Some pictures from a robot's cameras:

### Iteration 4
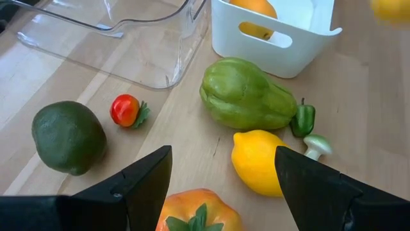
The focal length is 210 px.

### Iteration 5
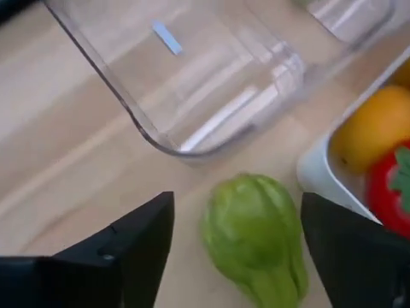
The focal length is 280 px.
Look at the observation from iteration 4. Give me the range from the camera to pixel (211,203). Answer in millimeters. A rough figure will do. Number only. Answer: 150
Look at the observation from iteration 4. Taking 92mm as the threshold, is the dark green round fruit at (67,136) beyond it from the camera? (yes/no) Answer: Yes.
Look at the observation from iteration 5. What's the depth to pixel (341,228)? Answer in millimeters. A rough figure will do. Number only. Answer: 76
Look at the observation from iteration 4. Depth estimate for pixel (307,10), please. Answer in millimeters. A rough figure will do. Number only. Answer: 328
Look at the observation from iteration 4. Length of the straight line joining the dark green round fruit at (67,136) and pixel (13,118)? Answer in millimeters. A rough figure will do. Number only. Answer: 104
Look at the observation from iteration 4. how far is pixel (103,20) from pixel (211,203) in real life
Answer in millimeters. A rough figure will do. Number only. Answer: 287
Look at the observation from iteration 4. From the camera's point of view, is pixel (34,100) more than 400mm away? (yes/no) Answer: No.
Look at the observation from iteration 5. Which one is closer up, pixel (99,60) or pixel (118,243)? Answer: pixel (118,243)
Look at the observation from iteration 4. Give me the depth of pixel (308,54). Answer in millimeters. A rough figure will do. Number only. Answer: 218
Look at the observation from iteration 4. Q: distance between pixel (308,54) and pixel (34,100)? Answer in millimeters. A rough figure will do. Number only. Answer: 305
